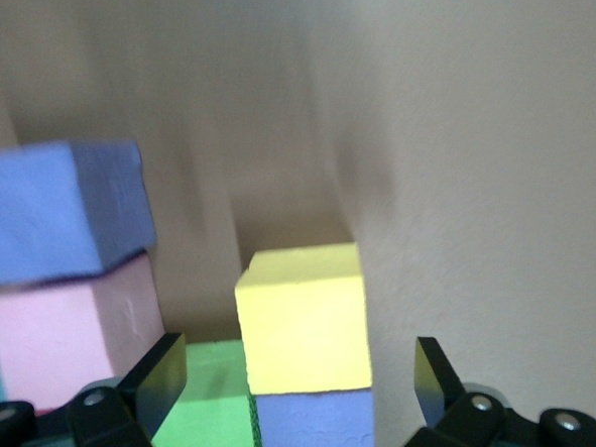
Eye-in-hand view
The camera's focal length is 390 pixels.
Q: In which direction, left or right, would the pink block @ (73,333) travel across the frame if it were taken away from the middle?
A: left
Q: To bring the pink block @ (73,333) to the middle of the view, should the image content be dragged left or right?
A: right
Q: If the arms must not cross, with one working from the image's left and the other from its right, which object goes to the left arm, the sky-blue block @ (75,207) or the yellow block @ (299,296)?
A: the sky-blue block
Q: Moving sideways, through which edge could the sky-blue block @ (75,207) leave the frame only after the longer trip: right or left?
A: right
